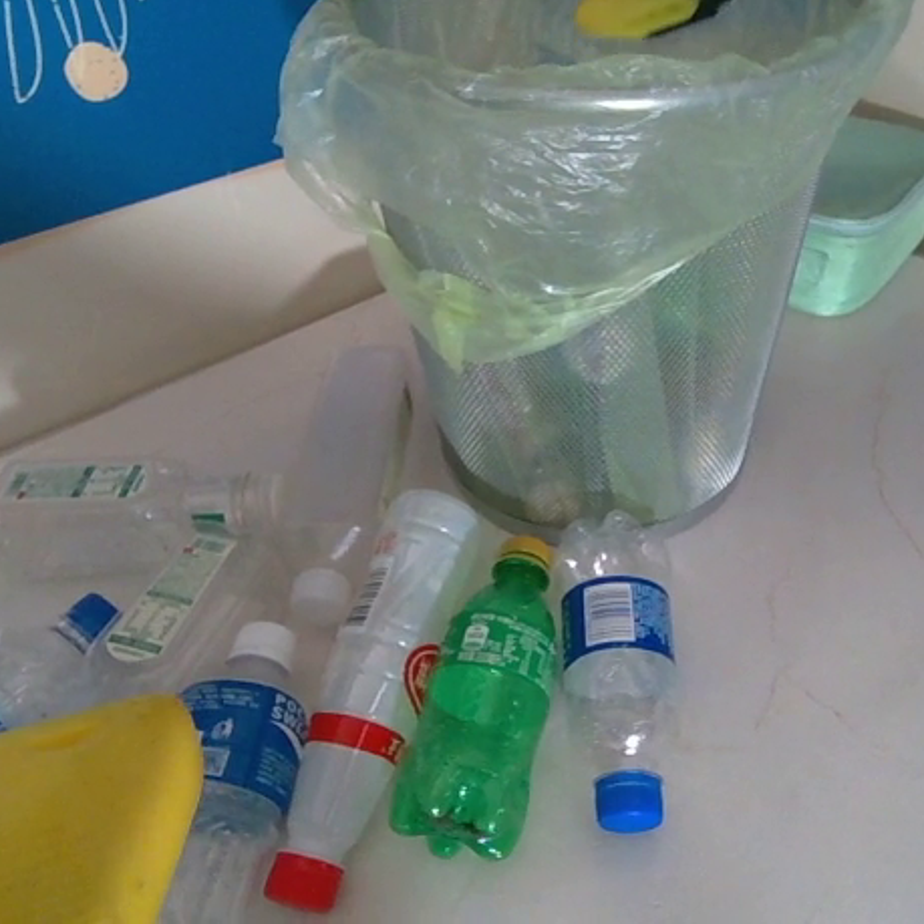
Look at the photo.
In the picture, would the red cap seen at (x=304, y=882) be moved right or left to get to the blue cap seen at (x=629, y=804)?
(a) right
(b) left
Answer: a
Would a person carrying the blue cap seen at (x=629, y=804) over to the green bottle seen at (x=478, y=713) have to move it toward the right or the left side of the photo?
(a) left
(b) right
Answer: a
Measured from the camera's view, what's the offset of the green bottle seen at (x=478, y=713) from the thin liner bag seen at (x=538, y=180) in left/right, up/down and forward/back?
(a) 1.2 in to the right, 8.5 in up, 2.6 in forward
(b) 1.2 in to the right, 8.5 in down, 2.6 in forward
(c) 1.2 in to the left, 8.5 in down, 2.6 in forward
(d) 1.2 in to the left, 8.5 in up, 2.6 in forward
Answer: c
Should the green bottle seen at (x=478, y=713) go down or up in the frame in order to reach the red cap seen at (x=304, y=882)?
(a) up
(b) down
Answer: b
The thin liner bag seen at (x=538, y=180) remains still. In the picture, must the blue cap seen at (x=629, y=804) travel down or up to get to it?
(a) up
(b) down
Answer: a
